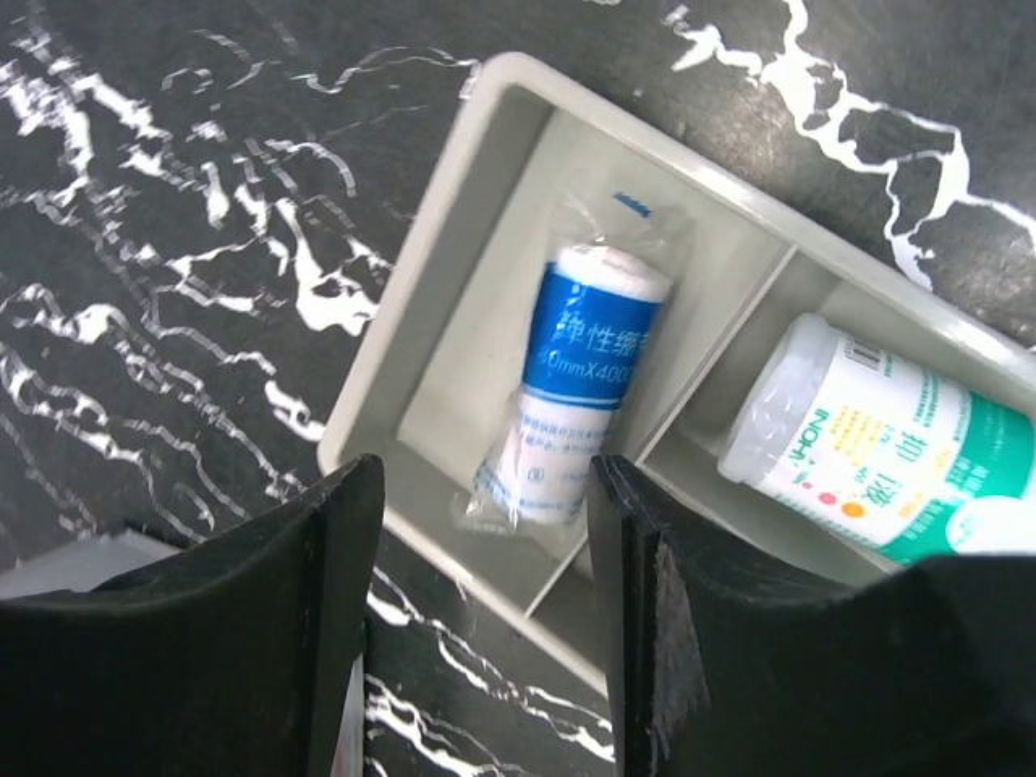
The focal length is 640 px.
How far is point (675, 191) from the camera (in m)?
0.179
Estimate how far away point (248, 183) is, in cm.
23.6
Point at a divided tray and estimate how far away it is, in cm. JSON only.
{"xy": [423, 275], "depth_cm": 18.4}
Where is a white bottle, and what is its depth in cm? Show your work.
Location: (874, 462)
Edge pixels: (857, 544), (938, 375)
Span in pixels = sqrt((938 - 857)^2 + (544 - 375)^2) = 187 px
Actual span: about 4.3 cm
Depth = focal length * actual span / span in pixels = 640 * 4.3 / 187 = 14.7 cm
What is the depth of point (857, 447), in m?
0.136
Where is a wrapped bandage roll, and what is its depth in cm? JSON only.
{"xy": [575, 389], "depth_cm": 17.2}
